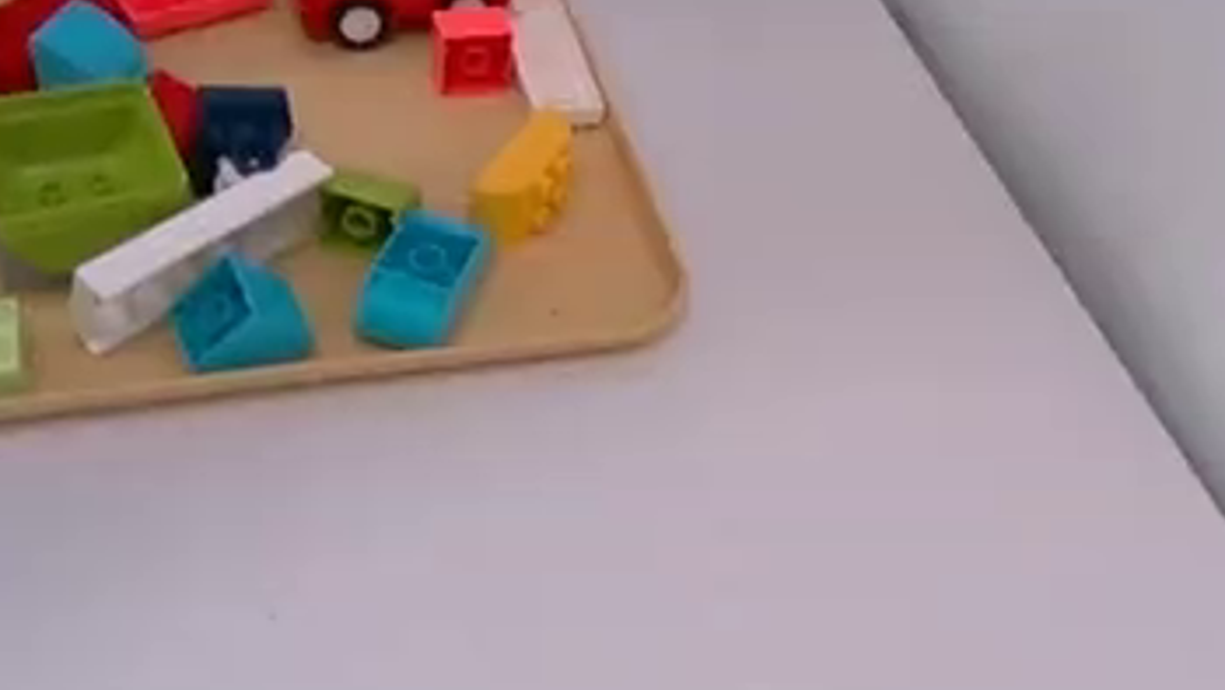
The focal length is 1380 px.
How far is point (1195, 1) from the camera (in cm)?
55.5
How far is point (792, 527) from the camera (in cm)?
48.8
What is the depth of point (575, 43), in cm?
62.8
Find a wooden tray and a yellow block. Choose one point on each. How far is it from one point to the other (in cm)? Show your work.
Wooden tray: at (586, 288), depth ≈ 54.4 cm
Yellow block: at (516, 201), depth ≈ 53.2 cm
Gap in the image plane ≈ 4.2 cm
Depth gap = 54.4 - 53.2 = 1.2 cm
Distance = √(gap in the image plane² + depth gap²) = √(4.2² + 1.2²) = 4.4 cm
